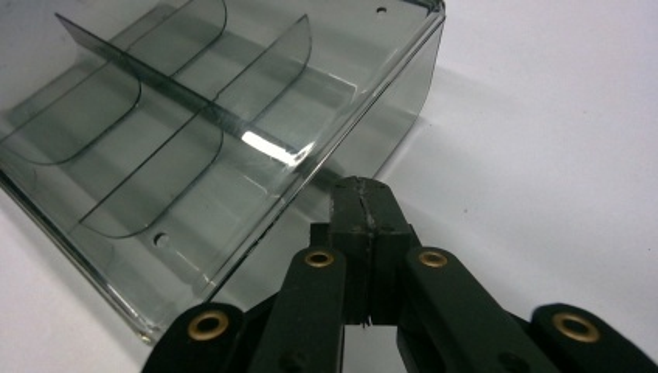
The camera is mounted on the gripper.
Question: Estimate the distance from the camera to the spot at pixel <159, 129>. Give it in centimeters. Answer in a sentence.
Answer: The distance from the camera to the spot at pixel <159, 129> is 15.9 cm.

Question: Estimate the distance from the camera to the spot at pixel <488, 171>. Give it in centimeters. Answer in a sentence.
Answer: The distance from the camera to the spot at pixel <488, 171> is 13.0 cm.

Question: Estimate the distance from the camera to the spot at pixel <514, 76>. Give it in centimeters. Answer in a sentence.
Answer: The distance from the camera to the spot at pixel <514, 76> is 15.2 cm.

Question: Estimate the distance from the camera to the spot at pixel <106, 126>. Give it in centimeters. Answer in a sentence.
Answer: The distance from the camera to the spot at pixel <106, 126> is 16.5 cm.

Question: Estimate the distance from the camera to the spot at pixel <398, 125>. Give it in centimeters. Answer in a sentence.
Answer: The distance from the camera to the spot at pixel <398, 125> is 12.1 cm.

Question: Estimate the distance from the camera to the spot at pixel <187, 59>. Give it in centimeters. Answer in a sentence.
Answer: The distance from the camera to the spot at pixel <187, 59> is 18.1 cm.

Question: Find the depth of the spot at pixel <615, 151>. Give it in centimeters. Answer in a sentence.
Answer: From the lens, the spot at pixel <615, 151> is about 12.8 cm away.

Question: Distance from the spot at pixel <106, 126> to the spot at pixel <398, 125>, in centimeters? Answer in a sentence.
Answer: The spot at pixel <106, 126> lies at a distance from the spot at pixel <398, 125> of about 14.2 cm.

